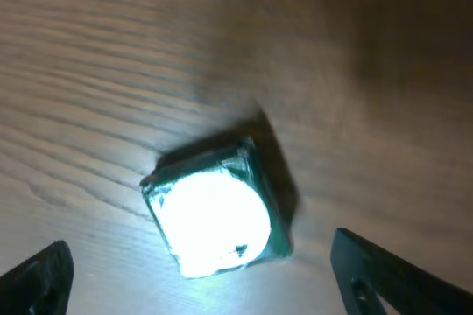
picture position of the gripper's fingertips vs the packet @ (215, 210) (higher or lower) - lower
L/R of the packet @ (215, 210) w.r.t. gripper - right
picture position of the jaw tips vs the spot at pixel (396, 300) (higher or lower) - higher
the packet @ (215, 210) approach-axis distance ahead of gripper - 47 millimetres
